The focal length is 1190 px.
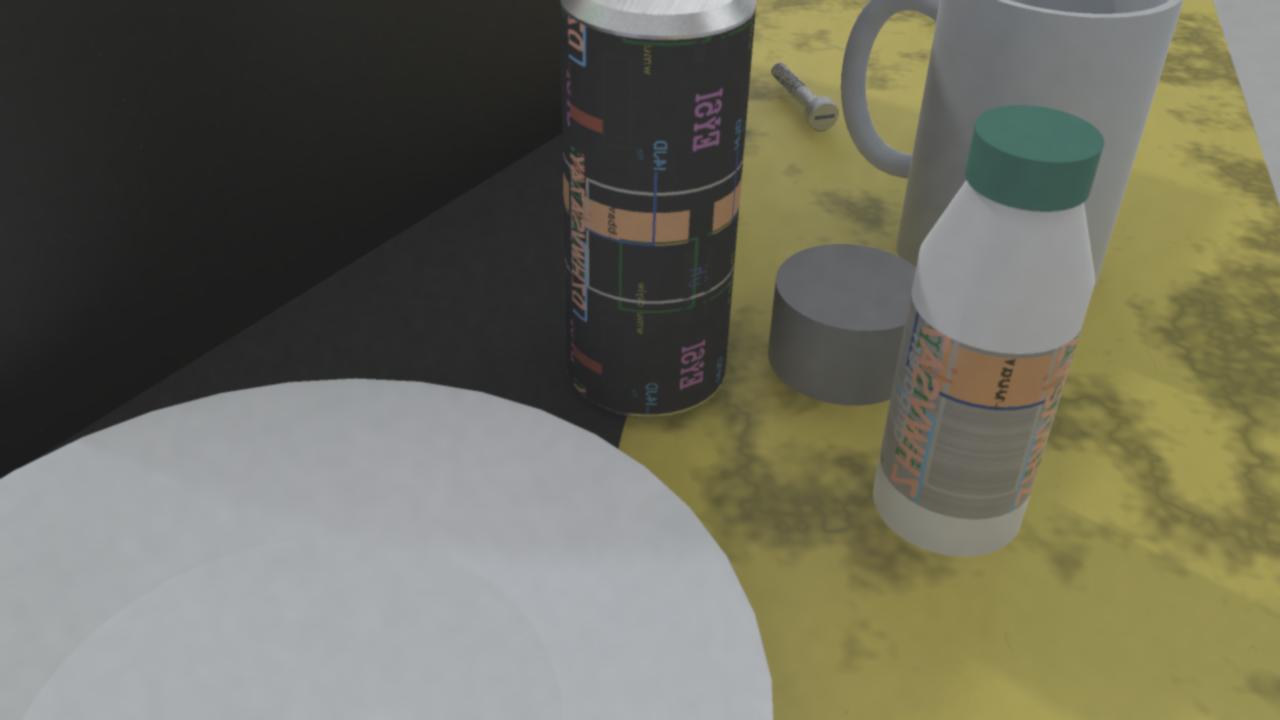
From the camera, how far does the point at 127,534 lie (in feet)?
1.060

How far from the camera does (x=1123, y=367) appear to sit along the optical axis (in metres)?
0.412

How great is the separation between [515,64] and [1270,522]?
0.326 m

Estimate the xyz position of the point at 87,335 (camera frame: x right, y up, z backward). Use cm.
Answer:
(-16.8, 0.7, -36.1)

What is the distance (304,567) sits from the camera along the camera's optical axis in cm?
32.3

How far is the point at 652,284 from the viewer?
0.346 meters

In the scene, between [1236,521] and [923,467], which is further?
[1236,521]

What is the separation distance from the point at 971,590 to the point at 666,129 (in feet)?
0.499

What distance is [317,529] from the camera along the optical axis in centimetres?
33.3

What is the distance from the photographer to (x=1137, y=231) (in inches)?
19.13

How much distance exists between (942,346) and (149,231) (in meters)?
0.240

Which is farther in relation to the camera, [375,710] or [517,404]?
[517,404]

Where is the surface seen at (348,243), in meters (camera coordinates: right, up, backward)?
(-0.109, 0.044, -0.445)

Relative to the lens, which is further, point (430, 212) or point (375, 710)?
point (430, 212)

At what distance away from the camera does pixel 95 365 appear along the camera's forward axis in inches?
14.46

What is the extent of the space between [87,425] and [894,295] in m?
0.261

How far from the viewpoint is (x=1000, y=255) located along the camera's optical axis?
0.937 ft
